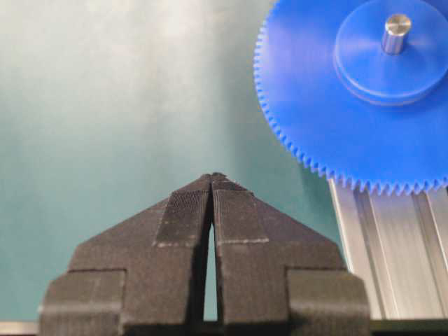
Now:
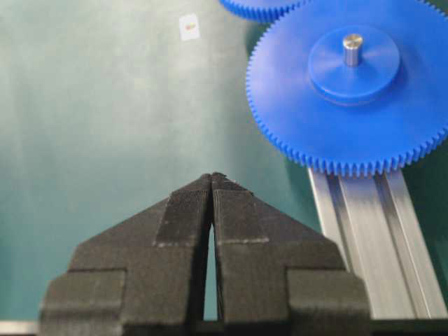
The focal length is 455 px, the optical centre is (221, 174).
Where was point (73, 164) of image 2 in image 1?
[42, 153]
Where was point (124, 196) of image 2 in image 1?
[105, 196]
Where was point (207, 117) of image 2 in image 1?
[202, 99]
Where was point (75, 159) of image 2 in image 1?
[44, 146]
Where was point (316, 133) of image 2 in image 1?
[342, 141]
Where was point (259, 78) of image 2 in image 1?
[270, 62]
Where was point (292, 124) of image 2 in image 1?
[312, 127]
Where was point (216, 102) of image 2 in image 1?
[213, 80]
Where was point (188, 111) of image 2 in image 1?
[179, 91]
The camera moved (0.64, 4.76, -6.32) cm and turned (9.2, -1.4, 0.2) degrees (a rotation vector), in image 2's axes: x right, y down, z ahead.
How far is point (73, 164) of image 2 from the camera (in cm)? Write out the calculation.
Same point in image 1: (42, 153)
Lens distortion: small
Corrected for the turn = (42, 153) rotated by (-9.2, 1.4, -0.2) degrees = (54, 227)
Disparity in y = 227 - 164 = 63 px
Pixels from centre = 227 - 174 = 53 px
Depth = (focal length · move down - pixels from centre · move ahead) / disparity = (455 · 4.76 - 53 · (-6.32)) / 63 = (2165.8 - (-334.96)) / 63 = 2500.76 / 63 = 39.7 cm
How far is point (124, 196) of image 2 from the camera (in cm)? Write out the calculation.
Same point in image 1: (105, 196)
Lens distortion: small
Corrected for the turn = (105, 196) rotated by (-9.2, 1.4, -0.2) degrees = (115, 270)
Disparity in y = 270 - 196 = 74 px
Pixels from centre = 270 - 174 = 96 px
Depth = (focal length · move down - pixels from centre · move ahead) / disparity = (455 · 4.76 - 96 · (-6.32)) / 74 = (2165.8 - (-606.72)) / 74 = 2772.52 / 74 = 37.5 cm
